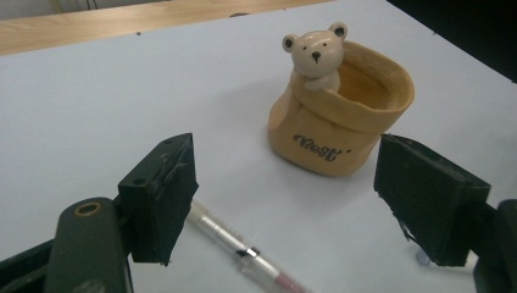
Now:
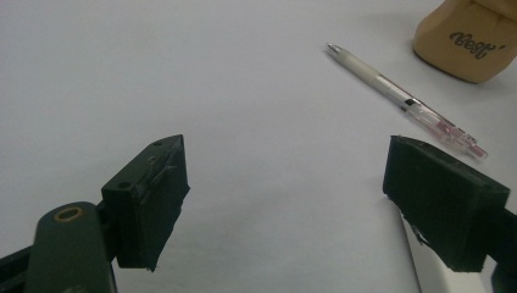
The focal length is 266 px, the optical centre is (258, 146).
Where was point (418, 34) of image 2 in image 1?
[269, 127]
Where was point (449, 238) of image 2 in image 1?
on the gripper
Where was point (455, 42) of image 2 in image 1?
[300, 144]
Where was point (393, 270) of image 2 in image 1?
out of view
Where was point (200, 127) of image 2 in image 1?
out of view
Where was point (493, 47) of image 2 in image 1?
[339, 151]
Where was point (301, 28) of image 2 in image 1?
[124, 143]
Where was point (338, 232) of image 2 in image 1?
out of view
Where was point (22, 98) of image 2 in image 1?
out of view
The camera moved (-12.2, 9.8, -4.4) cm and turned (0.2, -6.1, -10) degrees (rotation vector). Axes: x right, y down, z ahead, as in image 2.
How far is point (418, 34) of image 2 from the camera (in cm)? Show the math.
Same point in image 1: (269, 127)
Lens distortion: small
Without the rotation = (269, 127) rotated by (-0.2, 6.1, 10) degrees = (301, 132)
Disparity in x = 301 - 418 = -117 px
Pixels from centre = 301 - 258 = 43 px
Depth = (focal length * move right - pixels from centre * move ahead) / disparity = (266 * (-12.2) - 43 * (-4.4)) / (-117) = (-3245.2 - (-189.2)) / (-117) = -3056 / (-117) = 26.1 cm
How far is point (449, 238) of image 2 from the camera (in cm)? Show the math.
Same point in image 1: it moves with the camera, so can't triangulate
Depth ≈ 7.3 cm
